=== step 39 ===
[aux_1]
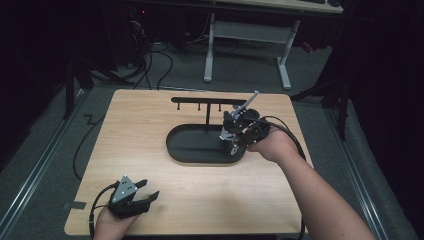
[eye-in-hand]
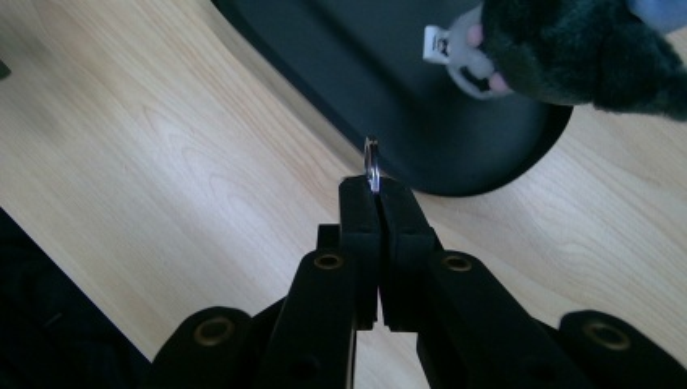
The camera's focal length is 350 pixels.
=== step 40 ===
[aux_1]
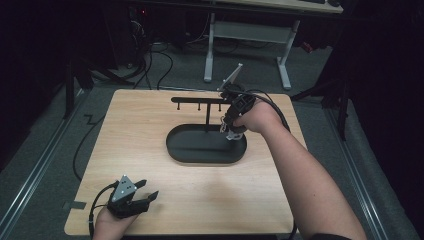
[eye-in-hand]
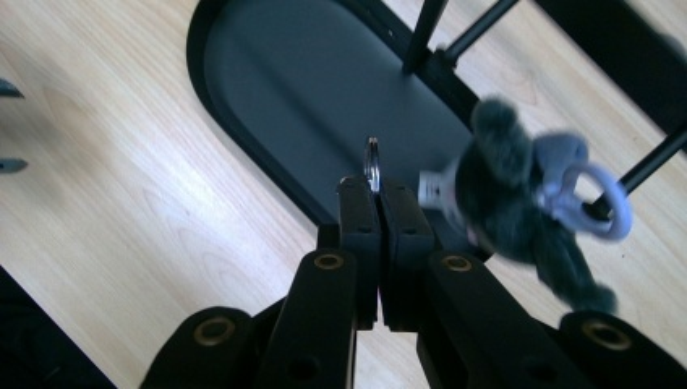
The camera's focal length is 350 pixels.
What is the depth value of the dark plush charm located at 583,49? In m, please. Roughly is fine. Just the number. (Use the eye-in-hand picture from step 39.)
0.13
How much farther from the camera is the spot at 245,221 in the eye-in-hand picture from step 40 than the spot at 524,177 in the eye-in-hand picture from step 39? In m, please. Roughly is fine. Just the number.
0.04
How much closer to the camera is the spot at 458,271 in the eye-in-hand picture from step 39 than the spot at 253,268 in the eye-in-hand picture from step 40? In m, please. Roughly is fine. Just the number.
0.23
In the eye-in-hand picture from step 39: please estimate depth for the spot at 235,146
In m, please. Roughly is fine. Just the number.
0.27
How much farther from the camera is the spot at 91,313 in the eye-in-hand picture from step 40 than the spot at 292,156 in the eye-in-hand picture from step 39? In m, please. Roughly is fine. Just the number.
0.04
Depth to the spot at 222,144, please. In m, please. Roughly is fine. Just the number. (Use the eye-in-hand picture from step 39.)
0.27
